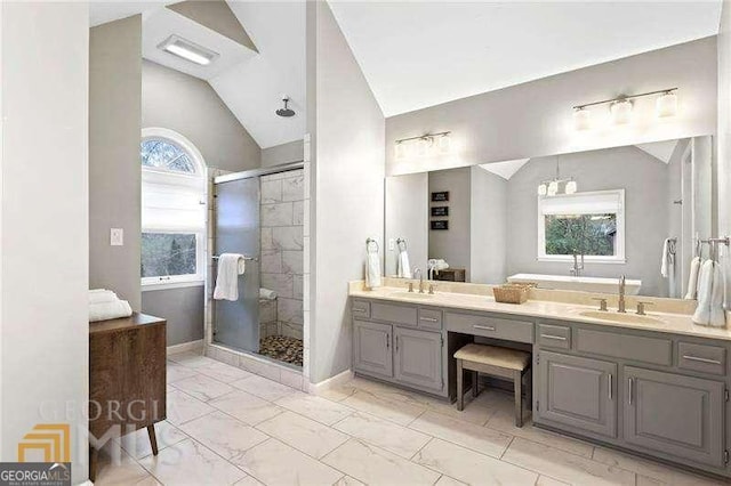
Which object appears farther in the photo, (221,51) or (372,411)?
(221,51)

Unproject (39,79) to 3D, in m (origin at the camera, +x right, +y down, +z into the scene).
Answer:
(-1.44, -0.72, 1.61)

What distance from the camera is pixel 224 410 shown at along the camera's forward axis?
109 inches

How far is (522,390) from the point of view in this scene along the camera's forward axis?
265cm

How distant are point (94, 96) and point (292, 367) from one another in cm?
258

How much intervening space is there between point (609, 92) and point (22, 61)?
3.45 m

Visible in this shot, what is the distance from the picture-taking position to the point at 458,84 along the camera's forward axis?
3271mm

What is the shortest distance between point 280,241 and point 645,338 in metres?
3.63

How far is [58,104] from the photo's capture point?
1670 millimetres

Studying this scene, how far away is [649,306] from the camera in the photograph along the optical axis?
8.18ft

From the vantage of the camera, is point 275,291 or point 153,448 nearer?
point 153,448

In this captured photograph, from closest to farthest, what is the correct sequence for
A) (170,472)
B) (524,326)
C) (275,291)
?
(170,472)
(524,326)
(275,291)

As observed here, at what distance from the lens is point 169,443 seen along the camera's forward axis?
2.30 meters

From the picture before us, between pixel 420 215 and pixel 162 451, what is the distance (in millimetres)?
2708

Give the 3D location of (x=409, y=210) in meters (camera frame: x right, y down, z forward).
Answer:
(0.44, -0.32, 3.64)

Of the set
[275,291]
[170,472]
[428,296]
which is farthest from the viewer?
[275,291]

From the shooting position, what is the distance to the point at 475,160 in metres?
3.28

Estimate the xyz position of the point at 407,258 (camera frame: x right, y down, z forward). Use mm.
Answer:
(416, 154, 3645)

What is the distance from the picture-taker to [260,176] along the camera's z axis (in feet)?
12.4

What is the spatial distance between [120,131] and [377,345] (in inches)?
103

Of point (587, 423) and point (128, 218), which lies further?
point (128, 218)

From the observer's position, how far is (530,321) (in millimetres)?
2467

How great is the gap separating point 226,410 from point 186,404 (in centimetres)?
36
